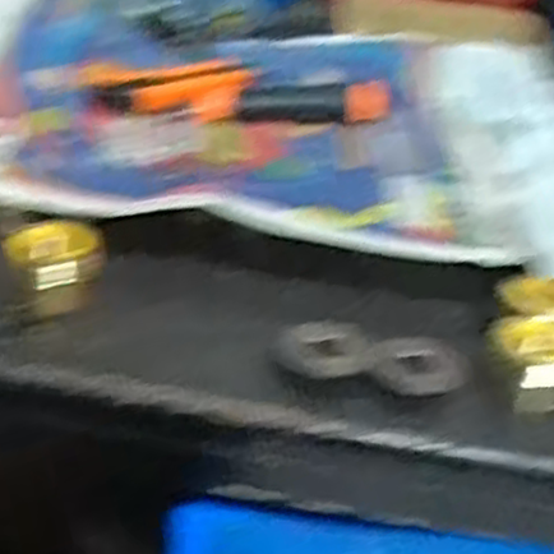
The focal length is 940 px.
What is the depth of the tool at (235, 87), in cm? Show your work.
Opposite edges: (85, 87), (389, 87)
True size parallel to the image plane ≈ 20.9 cm
Size in pixels = 389 − 85 = 304 px
Depth = focal length × true size / size in pixels = 940 × 20.9 / 304 = 64.6 cm
